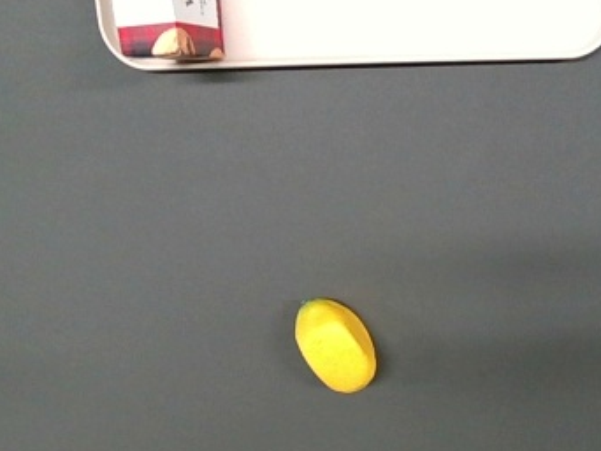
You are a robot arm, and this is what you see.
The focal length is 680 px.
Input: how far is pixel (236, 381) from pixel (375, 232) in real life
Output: about 0.182 metres
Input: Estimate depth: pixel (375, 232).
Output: about 0.548 metres
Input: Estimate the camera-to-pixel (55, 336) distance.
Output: about 0.616 metres
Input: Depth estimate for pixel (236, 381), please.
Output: about 0.599 metres
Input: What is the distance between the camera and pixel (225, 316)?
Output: about 0.586 metres
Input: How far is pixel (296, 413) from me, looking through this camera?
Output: about 0.598 metres
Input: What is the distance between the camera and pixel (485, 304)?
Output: about 0.547 metres
